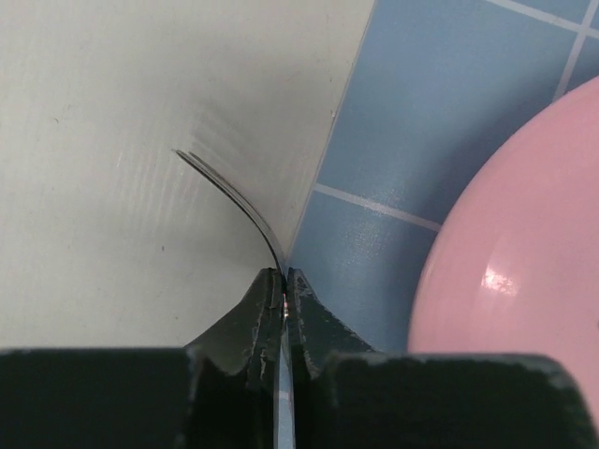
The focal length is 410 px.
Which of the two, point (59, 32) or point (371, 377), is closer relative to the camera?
point (371, 377)

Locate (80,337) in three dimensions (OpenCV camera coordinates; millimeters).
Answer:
(-88, 45, 159)

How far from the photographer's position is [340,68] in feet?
0.488

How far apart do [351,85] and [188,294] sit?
10.0 centimetres

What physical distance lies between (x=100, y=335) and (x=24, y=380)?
0.144m

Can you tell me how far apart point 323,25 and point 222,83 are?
0.042 metres

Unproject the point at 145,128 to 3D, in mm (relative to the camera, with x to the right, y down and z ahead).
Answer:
(-58, -36, 151)

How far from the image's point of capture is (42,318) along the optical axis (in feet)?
0.519

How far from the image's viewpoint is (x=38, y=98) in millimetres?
149

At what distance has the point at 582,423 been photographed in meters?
0.031

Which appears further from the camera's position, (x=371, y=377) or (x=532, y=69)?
(x=532, y=69)

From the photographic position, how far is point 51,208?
15.4 centimetres

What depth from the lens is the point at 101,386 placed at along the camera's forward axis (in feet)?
0.103

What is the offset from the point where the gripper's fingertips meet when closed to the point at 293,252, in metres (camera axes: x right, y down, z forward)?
(0.003, -0.009, 0.007)

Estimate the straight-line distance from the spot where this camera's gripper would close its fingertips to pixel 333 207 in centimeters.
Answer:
3.2

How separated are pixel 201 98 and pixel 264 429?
0.395 feet

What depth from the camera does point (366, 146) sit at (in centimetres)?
15.1

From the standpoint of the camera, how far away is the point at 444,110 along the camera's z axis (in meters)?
0.150

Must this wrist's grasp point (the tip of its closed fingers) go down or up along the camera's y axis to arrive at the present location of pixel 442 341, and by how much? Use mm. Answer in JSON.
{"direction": "down", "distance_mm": 22}

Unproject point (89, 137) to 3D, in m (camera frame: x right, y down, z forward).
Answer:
(-0.079, -0.033, 0.151)

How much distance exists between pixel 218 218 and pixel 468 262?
0.092 m

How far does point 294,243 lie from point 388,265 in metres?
0.037

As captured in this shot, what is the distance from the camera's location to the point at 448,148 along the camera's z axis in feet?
0.496

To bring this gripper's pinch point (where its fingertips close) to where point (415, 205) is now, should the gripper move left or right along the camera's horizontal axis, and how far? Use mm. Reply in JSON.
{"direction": "right", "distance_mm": 49}

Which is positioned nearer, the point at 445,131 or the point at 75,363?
the point at 75,363
